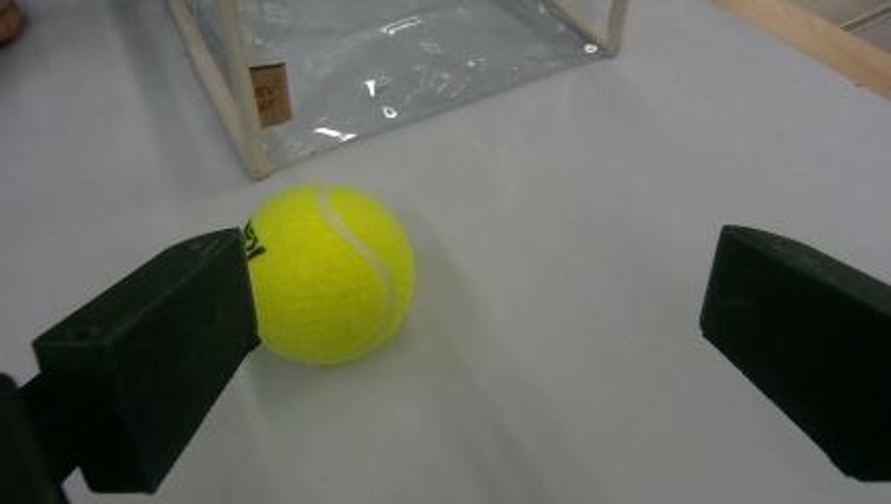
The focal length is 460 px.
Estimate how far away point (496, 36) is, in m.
0.318
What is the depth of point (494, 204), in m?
0.238
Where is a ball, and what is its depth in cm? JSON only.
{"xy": [326, 274], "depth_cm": 14.4}
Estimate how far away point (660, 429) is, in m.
0.177
